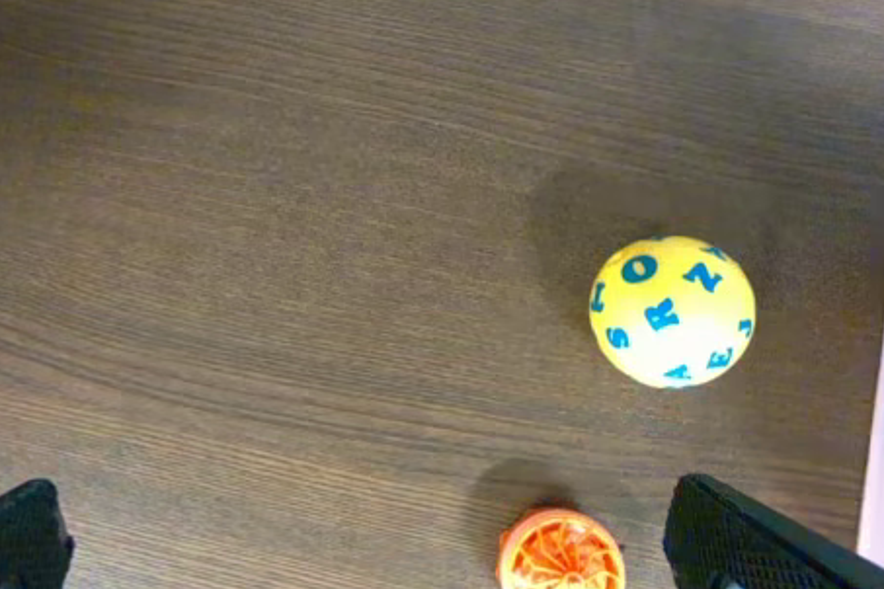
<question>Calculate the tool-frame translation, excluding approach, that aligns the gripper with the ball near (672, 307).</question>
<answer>Right by 11.8 cm / down by 4.4 cm.</answer>
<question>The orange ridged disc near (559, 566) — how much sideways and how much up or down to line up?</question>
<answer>Right by 7.9 cm / down by 14.9 cm.</answer>
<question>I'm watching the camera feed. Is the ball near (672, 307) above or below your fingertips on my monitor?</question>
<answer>Above.</answer>
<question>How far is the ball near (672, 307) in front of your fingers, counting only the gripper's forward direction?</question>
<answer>15.0 cm.</answer>
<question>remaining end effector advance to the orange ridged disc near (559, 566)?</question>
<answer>11.5 cm.</answer>
